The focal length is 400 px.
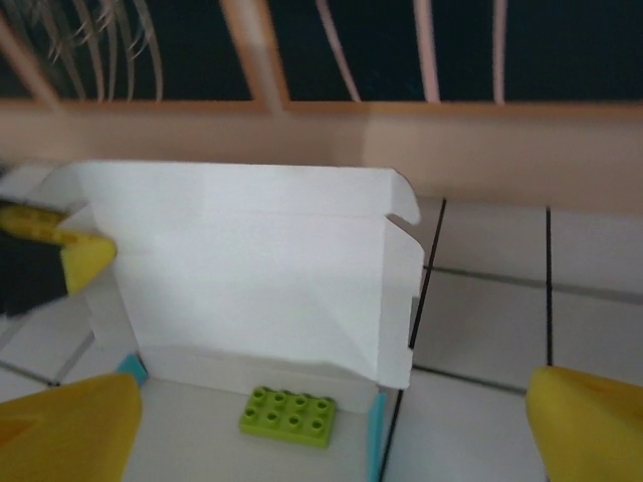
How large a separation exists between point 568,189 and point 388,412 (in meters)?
0.267

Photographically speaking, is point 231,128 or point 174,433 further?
point 231,128

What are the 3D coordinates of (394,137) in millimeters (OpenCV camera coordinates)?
(73, -108, 395)

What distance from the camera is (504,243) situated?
1.224 ft

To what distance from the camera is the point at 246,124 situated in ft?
1.476

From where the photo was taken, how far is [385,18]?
12.53 inches

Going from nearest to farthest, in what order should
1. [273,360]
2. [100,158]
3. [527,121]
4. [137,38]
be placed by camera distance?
1. [273,360]
2. [527,121]
3. [137,38]
4. [100,158]

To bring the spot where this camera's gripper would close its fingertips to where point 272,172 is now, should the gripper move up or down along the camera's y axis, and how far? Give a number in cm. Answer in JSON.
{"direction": "up", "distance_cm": 7.5}

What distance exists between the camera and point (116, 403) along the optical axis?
0.278 ft

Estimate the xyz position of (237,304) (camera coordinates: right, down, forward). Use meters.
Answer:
(-0.058, 0.041, 0.274)

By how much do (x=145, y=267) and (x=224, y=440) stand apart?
141 millimetres

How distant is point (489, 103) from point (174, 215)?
27.4 cm

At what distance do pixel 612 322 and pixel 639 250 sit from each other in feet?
0.279

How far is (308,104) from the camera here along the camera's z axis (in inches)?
15.85

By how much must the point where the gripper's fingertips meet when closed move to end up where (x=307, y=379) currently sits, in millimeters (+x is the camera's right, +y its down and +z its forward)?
(-12, 65, 200)

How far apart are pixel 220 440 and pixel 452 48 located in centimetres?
35.6

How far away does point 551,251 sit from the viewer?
35.8cm

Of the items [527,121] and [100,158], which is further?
[100,158]

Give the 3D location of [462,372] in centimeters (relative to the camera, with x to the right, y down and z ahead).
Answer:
(10.7, 9.6, 29.9)

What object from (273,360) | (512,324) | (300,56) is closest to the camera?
(273,360)

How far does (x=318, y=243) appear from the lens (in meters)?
0.238

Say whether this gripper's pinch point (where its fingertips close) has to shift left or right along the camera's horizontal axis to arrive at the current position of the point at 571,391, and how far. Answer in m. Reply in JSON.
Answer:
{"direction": "right", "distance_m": 0.047}

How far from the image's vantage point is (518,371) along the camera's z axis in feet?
0.954

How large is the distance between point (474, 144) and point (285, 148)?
204 mm

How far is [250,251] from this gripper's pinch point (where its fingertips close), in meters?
0.168

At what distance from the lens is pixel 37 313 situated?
424mm

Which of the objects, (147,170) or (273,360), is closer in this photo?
(147,170)
